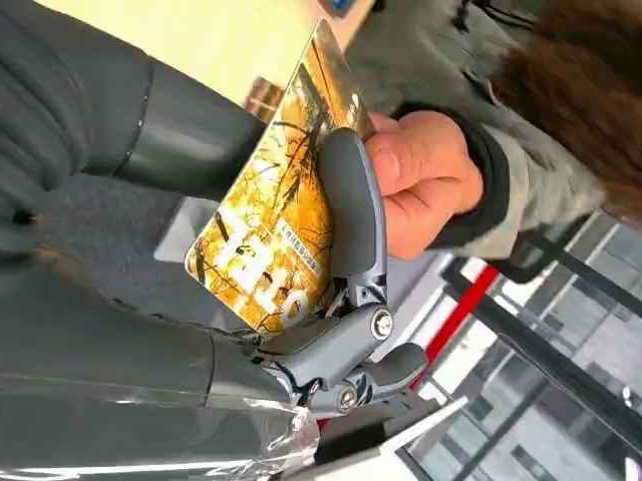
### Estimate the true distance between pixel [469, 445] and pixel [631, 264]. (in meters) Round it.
1.7

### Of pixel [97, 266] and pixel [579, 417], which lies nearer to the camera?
pixel [97, 266]

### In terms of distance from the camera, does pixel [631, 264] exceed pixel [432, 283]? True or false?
false

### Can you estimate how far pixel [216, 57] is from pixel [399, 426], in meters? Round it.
0.8

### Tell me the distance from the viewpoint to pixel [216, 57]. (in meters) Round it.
0.5

